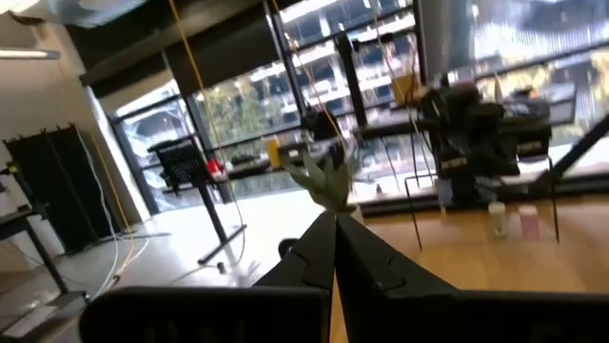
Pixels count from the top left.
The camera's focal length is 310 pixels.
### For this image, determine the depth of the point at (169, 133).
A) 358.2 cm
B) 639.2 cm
A

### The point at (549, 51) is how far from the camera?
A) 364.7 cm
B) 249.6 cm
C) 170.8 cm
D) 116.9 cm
B

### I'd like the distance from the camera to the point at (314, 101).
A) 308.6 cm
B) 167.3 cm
A

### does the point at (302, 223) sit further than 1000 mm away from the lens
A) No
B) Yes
B

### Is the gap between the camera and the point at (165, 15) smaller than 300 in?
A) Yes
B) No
A

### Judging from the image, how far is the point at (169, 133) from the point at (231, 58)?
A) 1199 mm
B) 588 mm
A

